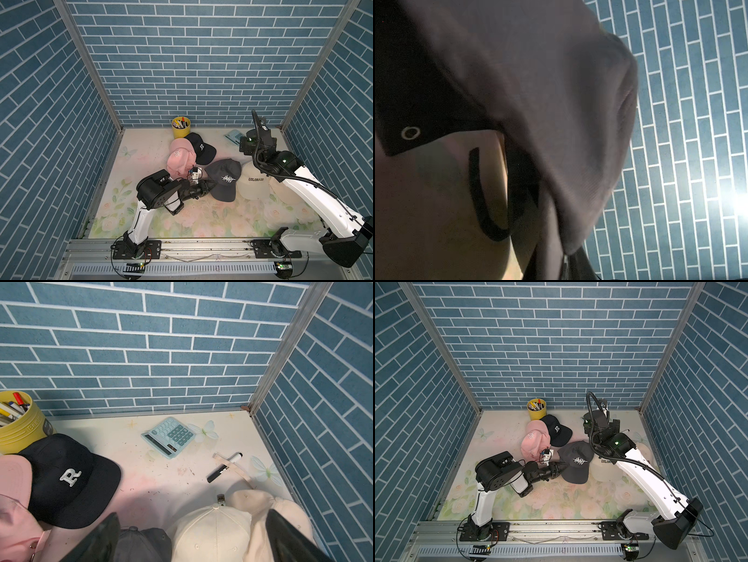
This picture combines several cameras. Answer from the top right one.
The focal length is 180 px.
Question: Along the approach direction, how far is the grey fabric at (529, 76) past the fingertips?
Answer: 0.7 centimeters

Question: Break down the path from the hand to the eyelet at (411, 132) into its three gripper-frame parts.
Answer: left 6.9 centimeters, up 5.1 centimeters, forward 1.7 centimeters

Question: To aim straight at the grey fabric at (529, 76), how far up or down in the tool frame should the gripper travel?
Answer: up 7.6 centimeters

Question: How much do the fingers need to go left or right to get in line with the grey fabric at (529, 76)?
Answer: left 1.1 centimeters

